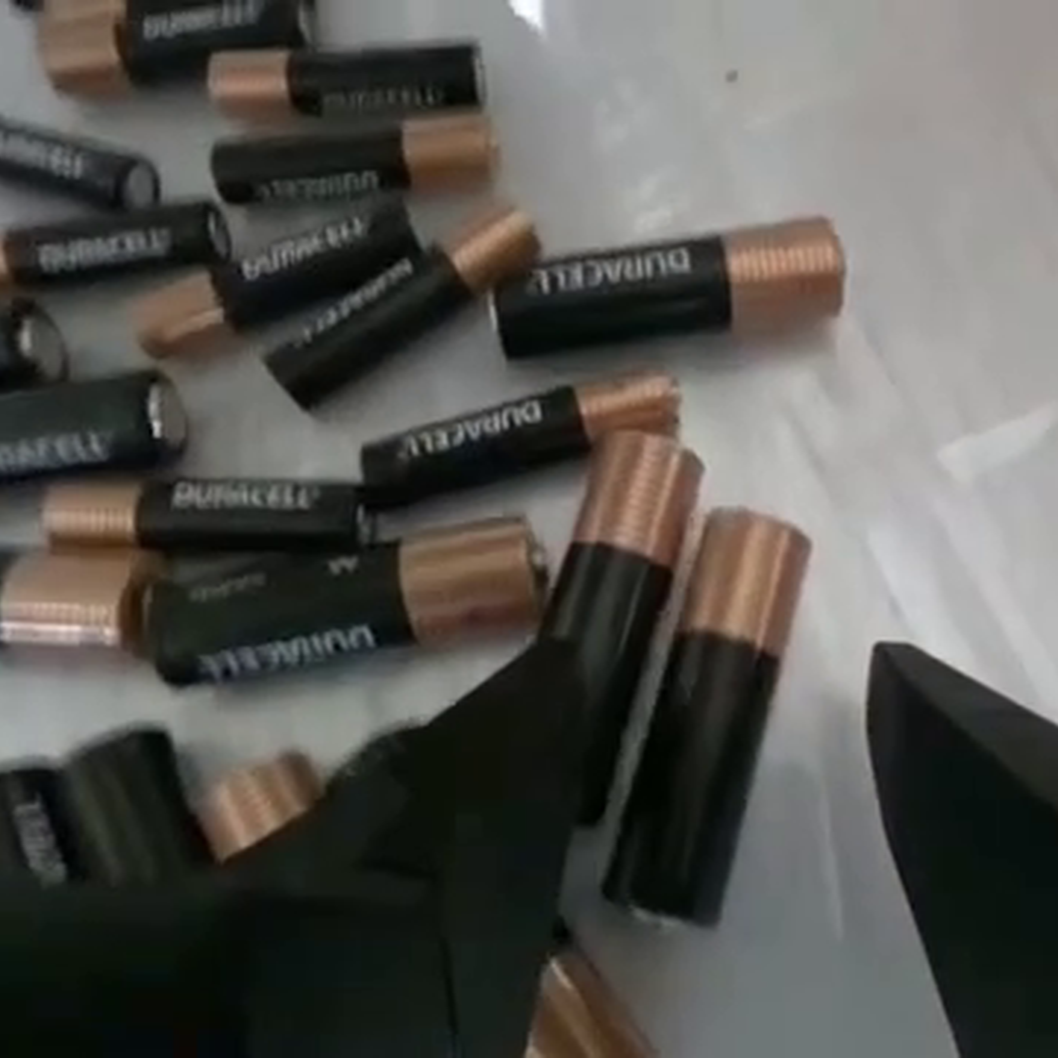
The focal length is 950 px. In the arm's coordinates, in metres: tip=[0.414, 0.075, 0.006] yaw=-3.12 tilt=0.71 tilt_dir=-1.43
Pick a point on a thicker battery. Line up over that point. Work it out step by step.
Thicker battery: at (703, 721)
Spot straight below the gripper: (731, 687)
Offset right in the image ≈ -0.003 m
Offset up in the image ≈ -0.004 m
Image right, in the arm's axes = (cos(yaw), sin(yaw)) = (cos(-3.12), sin(-3.12)) = (-1.000, -0.022)
Image up, in the arm's axes = (-sin(yaw), cos(yaw)) = (0.022, -1.000)
Move = offset right × image right + offset up × image up = -0.003 × (-1.000, -0.022) + (-0.004) × (0.022, -1.000) = (0.003, 0.004) m
Goal = tip + move = (0.414, 0.075) + (0.003, 0.004) = (0.417, 0.079) m
Distance to move = √(0.003² + 0.004²) = 0.005 m
Lined up to begin with (within 0.02 m)? 0.005 < 0.02, so yes
